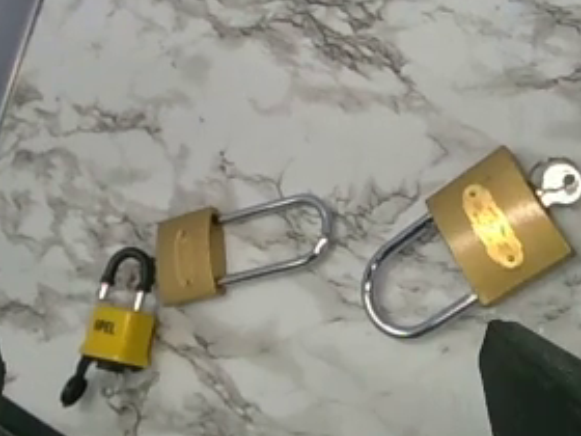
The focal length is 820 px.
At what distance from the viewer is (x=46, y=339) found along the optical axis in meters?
0.596

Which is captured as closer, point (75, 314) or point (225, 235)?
point (225, 235)

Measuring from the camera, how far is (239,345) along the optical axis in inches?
19.53

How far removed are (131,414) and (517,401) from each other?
1.450 ft

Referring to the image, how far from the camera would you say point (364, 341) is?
449 millimetres

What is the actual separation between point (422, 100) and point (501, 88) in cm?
4.6

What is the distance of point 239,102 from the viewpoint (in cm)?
53.7

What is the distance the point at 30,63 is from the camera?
2.223 feet

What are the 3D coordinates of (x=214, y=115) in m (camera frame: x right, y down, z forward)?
(-0.051, -0.068, 0.548)

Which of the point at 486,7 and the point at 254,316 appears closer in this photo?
the point at 486,7

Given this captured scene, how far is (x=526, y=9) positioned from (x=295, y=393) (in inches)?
9.68

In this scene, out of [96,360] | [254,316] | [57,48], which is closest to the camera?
[254,316]

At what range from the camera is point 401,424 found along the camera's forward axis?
426 mm

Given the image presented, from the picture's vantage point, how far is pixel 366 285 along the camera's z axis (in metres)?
0.448

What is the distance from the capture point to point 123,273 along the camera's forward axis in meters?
0.561

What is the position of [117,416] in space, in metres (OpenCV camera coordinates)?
(-0.116, 0.133, 0.541)

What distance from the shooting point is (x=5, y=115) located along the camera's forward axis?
2.241ft

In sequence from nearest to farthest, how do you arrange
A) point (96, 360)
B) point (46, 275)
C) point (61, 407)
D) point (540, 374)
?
point (540, 374) → point (96, 360) → point (61, 407) → point (46, 275)

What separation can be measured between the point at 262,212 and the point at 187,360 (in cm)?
10.6

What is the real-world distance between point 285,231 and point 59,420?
0.224 m

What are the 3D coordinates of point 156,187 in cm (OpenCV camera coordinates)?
(-9.3, -2.1, 56.5)

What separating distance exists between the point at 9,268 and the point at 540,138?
42.1cm

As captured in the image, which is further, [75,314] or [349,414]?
[75,314]
